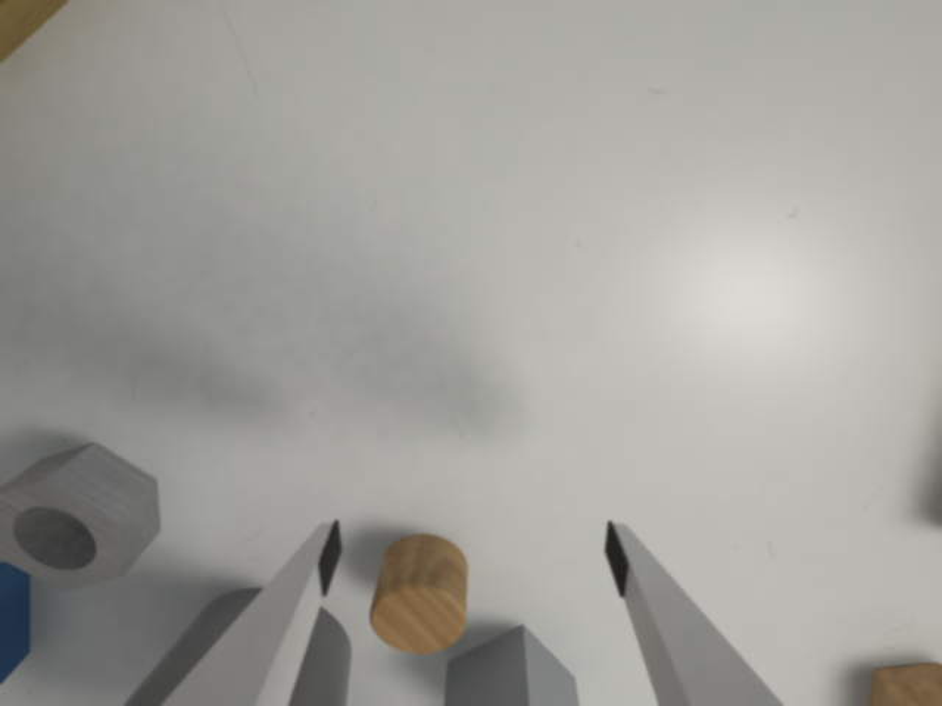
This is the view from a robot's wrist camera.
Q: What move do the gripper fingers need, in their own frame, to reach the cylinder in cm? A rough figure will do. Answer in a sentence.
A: To land the fingertips on the cylinder, translate the gripper 2 cm left, 4 cm down and 2 cm forward.
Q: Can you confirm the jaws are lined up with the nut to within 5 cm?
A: no
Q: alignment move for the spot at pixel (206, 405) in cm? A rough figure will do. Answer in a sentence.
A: Aiming the tool tip at the spot at pixel (206, 405) without moving forward requires 8 cm left and 1 cm up.
